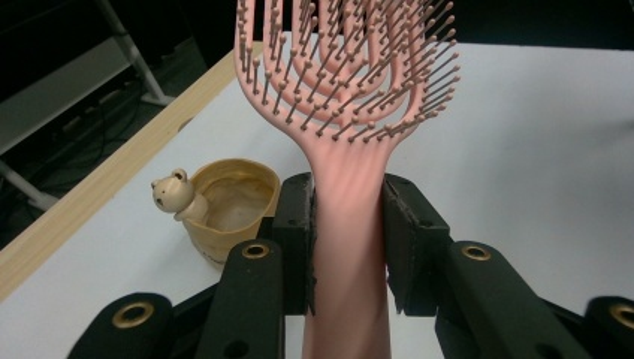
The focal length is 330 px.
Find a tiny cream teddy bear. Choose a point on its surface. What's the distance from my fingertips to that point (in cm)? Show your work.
Where the fingertips would meet: at (344, 201), depth ≈ 11.4 cm
Tiny cream teddy bear: at (178, 199), depth ≈ 21.5 cm
Forward = object depth − fingertip depth = 21.5 − 11.4 = 10.1 cm
Right of the fingertips ≈ -10.1 cm
Down from the fingertips ≈ 0.6 cm
Distance = √(forward² + right² + down²) = √(10.1² + (-10.1)² + 0.6²) = 14.3 cm
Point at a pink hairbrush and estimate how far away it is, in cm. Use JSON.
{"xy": [325, 93], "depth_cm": 9.5}
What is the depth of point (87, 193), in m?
0.409
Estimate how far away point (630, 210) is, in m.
0.264
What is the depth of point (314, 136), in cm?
9.2
